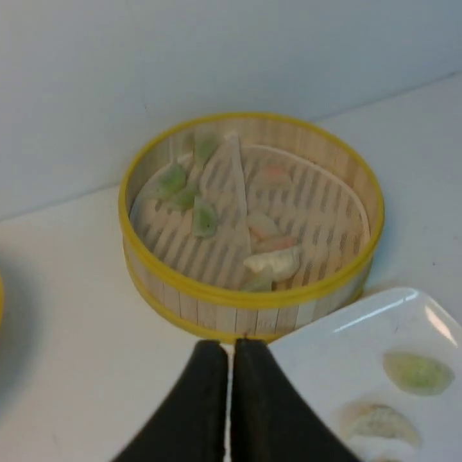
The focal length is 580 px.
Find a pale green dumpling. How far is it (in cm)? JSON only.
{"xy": [420, 376], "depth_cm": 51.4}
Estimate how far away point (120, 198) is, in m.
0.552
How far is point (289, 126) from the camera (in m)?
0.652
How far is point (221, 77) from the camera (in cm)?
63.5
